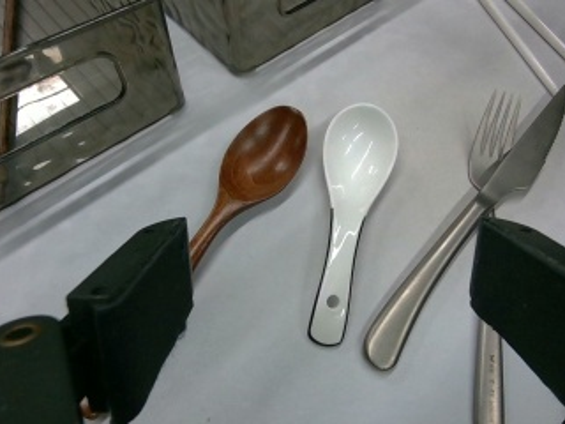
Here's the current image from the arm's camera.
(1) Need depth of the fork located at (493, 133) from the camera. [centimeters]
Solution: Depth: 24.3 centimeters.
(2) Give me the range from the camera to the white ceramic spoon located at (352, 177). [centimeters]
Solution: It's about 21.3 centimeters away.
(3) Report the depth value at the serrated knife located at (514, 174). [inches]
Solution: Close to 8.7 inches.
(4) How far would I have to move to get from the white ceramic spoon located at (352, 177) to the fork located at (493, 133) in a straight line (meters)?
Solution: Just about 0.108 meters.
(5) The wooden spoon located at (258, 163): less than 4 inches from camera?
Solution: No
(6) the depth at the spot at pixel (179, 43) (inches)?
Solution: I'd estimate 10.7 inches.
